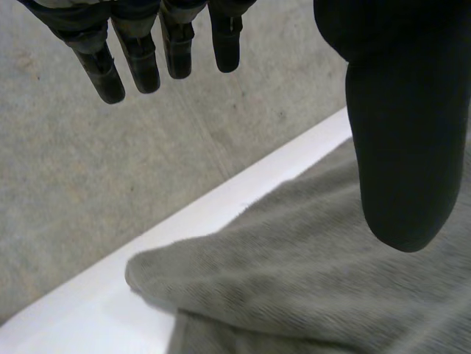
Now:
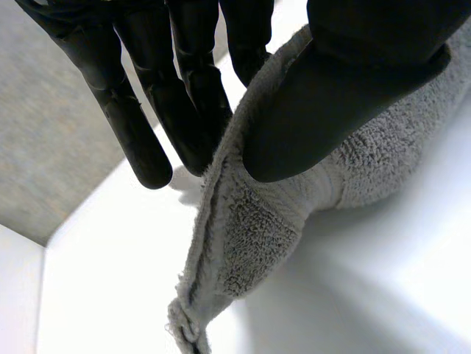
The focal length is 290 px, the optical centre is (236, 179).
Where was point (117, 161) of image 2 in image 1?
[117, 246]
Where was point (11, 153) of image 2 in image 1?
[5, 210]
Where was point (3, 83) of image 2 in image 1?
[29, 139]
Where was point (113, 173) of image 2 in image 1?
[108, 257]
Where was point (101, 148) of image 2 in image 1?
[105, 226]
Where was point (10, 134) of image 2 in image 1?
[13, 191]
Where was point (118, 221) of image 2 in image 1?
[84, 333]
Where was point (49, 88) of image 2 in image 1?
[73, 152]
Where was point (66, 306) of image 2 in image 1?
out of view
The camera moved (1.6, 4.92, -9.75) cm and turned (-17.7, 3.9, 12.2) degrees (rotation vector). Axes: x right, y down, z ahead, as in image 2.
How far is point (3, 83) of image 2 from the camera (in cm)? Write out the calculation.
In image 1: (29, 139)
Lens distortion: small
Without the rotation = (29, 139) rotated by (17.7, -3.9, -12.2) degrees = (-34, 91)
Shift in x = -34 - 3 = -37 px
Pixels from centre = -34 - 236 = -270 px
Depth = (focal length * move right - pixels from centre * move ahead) / shift = (290 * 1.6 - (-270) * (-9.75)) / (-37) = (464 - 2632.5) / (-37) = -2168.5 / (-37) = 58.6 cm
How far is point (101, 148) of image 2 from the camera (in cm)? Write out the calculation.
In image 1: (105, 226)
Lens distortion: small
Without the rotation = (105, 226) rotated by (17.7, -3.9, -12.2) degrees = (87, 166)
Shift in y = 166 - 148 = 18 px
Pixels from centre = 166 - 179 = -13 px
Depth = (focal length * move down - pixels from centre * move ahead) / shift = (290 * 4.92 - (-13) * (-9.75)) / 18 = (1426.8 - 126.75) / 18 = 1300.05 / 18 = 72.2 cm
